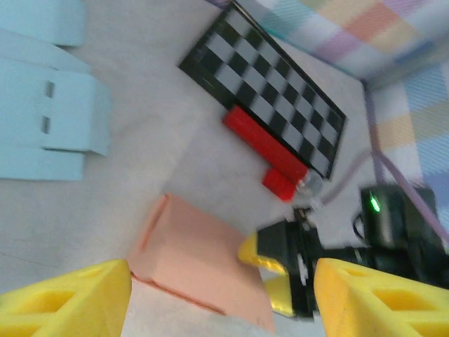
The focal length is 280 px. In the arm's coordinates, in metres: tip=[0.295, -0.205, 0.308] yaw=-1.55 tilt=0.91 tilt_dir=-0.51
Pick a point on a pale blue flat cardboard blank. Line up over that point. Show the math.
Pale blue flat cardboard blank: pixel (49, 119)
Where the gripper would land: (90, 259)
Gap right in the picture ≈ -0.066 m
Gap up in the picture ≈ 0.154 m
Picture right, in the arm's axes = (cos(yaw), sin(yaw)) = (cos(-1.55), sin(-1.55)) = (0.021, -1.000)
Picture up, in the arm's axes = (-sin(yaw), cos(yaw)) = (1.000, 0.021)
Move = gap right × picture right + gap up × picture up = -0.066 × (0.021, -1.000) + 0.154 × (1.000, 0.021) = (0.153, 0.069) m
Target = tip + move = (0.295, -0.205) + (0.153, 0.069) = (0.448, -0.136) m
Length of the move = √(0.153² + 0.069²) = 0.168 m
Lined up already (within 0.02 m)? 0.168 ≥ 0.02, so no
